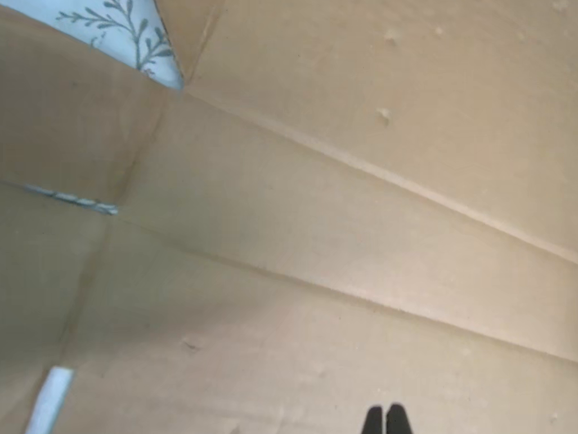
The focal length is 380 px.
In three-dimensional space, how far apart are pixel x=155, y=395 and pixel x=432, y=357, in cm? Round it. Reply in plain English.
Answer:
Pixel x=155, y=395 and pixel x=432, y=357 sit about 12 centimetres from each other.
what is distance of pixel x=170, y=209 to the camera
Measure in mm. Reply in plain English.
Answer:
The distance between the lens and pixel x=170, y=209 is 161 millimetres.
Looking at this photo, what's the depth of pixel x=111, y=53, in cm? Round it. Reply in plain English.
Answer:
Pixel x=111, y=53 lies at roughly 16 centimetres from the camera.
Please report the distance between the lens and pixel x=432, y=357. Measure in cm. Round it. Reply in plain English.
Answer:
Pixel x=432, y=357 lies at roughly 17 centimetres from the camera.
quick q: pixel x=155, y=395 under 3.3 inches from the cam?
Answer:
No
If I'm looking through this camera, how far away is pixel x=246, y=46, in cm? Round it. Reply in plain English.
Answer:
The z-distance from the camera to pixel x=246, y=46 is 17 centimetres.
